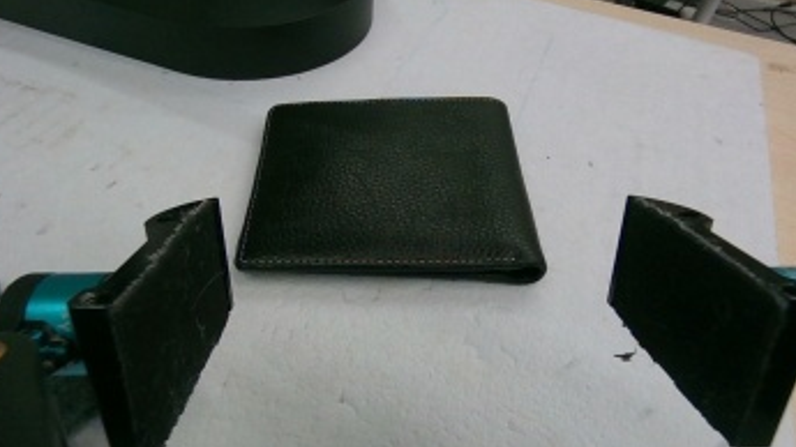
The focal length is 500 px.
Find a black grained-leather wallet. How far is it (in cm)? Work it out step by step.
Location: (388, 185)
Edge pixels: (253, 178), (525, 191)
Size in pixels = sqrt((525 - 253)^2 + (191 - 178)^2) = 272 px
Real size ≈ 11.1 cm
Distance from the camera = focal length * real size / size in pixels = 500 * 11.1 / 272 = 20.4 cm
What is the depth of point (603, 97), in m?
0.275
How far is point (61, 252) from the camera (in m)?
0.189
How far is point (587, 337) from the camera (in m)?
0.177
